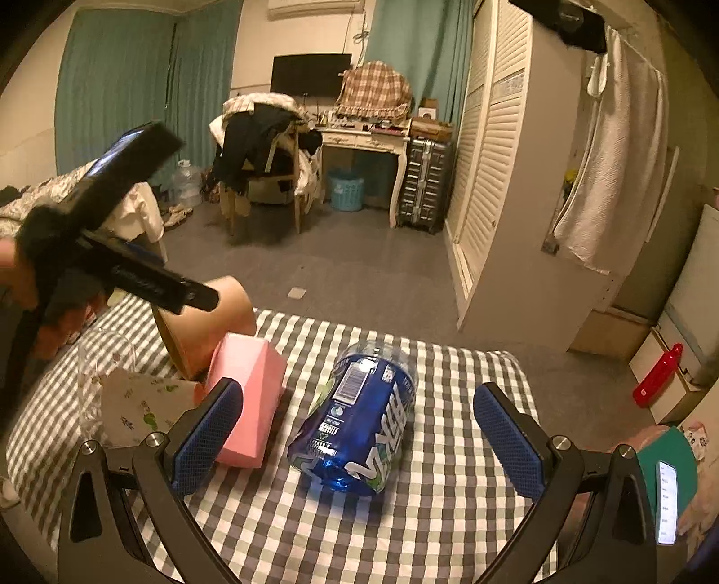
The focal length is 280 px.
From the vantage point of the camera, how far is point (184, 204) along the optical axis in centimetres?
205.9

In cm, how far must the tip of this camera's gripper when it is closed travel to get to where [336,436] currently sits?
5.2

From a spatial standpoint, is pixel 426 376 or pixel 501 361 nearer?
pixel 426 376

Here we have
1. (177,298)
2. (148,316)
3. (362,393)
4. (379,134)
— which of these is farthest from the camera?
(379,134)

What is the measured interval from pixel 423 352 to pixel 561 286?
96.9cm

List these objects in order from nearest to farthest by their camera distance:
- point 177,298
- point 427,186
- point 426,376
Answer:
point 177,298 < point 426,376 < point 427,186

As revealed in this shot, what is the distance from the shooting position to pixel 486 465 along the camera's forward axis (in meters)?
0.193

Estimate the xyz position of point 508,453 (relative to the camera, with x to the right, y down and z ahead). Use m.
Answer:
(0.050, 0.051, 0.073)

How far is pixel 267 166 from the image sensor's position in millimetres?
1258

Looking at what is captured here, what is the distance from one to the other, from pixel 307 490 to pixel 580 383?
1305 millimetres

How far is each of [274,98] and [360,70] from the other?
105.2cm

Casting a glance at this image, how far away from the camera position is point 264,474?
0.176 metres

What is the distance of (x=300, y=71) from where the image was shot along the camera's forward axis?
5.854 feet

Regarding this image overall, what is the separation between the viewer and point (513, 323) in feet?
3.467

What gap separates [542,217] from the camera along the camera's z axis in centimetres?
78.8

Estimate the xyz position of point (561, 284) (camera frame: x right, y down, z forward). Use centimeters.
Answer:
(81.1, -7.2, 90.4)

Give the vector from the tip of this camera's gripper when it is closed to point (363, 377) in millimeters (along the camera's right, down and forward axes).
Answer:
(2, 16, 60)

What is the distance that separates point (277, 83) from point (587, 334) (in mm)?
2974

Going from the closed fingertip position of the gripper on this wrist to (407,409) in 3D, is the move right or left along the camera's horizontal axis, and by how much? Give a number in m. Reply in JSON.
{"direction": "right", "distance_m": 0.035}

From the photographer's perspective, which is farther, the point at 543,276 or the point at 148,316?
the point at 543,276

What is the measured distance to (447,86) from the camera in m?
1.689

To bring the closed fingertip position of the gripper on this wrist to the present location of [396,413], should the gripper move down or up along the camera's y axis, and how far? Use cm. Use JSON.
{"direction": "down", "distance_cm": 4.0}

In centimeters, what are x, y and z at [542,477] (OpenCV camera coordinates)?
(5.0, 4.8, 5.3)

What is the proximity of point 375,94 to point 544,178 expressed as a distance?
5.562 feet

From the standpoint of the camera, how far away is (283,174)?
1533mm

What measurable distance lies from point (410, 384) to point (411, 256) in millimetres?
1573

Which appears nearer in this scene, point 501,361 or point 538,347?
point 501,361
